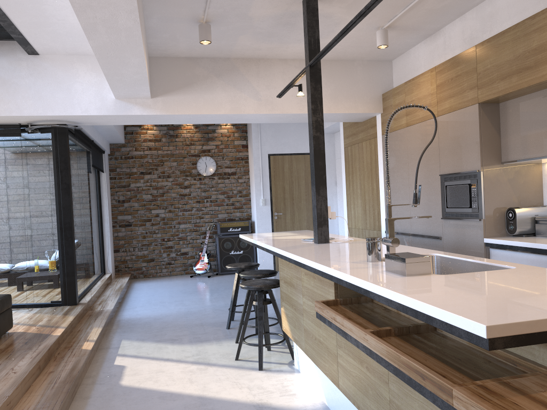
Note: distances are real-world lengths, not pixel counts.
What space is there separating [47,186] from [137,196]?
10.1 feet

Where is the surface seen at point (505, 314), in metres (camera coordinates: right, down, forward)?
(0.65, 0.29, 1.34)

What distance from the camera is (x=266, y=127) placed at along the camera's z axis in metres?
8.51

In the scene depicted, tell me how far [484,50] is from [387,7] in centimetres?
88

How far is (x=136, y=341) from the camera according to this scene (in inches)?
177

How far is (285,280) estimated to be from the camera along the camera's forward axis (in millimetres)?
3409

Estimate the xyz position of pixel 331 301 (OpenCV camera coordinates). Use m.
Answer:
(0.29, 0.45, 2.37)

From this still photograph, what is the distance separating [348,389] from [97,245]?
6025 millimetres

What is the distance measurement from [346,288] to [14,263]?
14.8ft

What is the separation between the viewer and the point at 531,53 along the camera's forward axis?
334 centimetres

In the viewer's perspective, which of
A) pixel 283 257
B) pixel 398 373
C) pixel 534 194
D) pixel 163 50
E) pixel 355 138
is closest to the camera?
pixel 398 373

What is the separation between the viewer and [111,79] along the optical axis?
4230 millimetres

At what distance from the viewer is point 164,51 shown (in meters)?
4.89

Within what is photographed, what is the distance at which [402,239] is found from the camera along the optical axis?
5.32 m

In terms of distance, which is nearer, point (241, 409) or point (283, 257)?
point (241, 409)

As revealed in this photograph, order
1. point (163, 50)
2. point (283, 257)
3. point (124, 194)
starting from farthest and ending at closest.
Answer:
point (124, 194) > point (163, 50) > point (283, 257)

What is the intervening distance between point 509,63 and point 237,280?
10.1 ft

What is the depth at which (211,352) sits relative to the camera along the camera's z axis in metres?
4.06

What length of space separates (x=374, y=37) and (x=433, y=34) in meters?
0.60

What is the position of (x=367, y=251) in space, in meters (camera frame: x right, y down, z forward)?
(0.51, 0.21, 2.57)

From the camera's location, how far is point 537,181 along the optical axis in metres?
4.06

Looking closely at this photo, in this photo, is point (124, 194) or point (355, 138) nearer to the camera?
point (355, 138)

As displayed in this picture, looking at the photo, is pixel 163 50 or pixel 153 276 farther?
pixel 153 276
